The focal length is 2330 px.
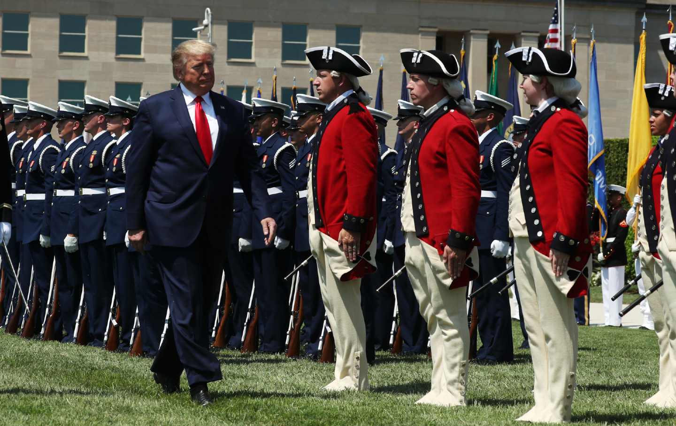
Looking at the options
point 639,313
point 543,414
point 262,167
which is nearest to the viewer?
point 543,414

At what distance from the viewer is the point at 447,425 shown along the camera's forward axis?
12437 mm

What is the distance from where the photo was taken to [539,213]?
495 inches

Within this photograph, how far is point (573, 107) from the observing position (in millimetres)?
12945

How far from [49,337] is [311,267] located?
3758 millimetres

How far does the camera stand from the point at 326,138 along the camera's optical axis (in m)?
15.4

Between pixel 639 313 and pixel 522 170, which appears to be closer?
pixel 522 170

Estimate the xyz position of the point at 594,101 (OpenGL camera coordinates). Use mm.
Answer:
(4093, 1782, -37187)

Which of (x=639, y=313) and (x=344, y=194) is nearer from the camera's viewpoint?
(x=344, y=194)

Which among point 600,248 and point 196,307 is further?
point 600,248

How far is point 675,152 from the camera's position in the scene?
12.5 meters

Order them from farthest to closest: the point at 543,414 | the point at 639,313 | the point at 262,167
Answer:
the point at 639,313
the point at 262,167
the point at 543,414

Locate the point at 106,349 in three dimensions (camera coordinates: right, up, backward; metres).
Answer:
(-2.18, -1.28, -21.92)

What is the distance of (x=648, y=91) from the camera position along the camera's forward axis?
55.1 ft

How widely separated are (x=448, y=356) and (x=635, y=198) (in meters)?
7.83

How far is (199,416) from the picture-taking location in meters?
13.0

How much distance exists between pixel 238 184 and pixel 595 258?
13529 millimetres

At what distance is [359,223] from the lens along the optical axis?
14.8 metres

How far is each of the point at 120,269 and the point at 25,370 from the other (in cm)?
377

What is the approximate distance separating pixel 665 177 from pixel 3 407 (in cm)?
410

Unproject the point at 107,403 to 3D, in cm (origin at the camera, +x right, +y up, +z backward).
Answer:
(-139, -115, -1408)

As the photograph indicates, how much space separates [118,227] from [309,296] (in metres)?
1.88

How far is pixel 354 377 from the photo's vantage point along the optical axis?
15.3 m
